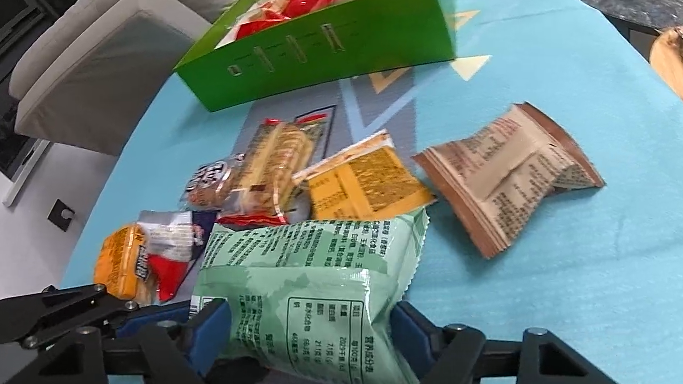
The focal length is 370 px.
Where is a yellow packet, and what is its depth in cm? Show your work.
Location: (366, 181)
Edges: (312, 215), (405, 167)
Apparent size = √((405 − 312)² + (215 − 167)²) = 105 px
Real size ≈ 5.5 cm
Distance = focal length × real size / apparent size = 370 × 5.5 / 105 = 19.4 cm
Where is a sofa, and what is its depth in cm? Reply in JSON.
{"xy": [107, 47], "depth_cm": 48.2}
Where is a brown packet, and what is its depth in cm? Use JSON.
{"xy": [511, 181], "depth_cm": 14.7}
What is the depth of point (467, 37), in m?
0.254
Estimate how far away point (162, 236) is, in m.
0.225
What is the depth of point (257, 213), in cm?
22.2
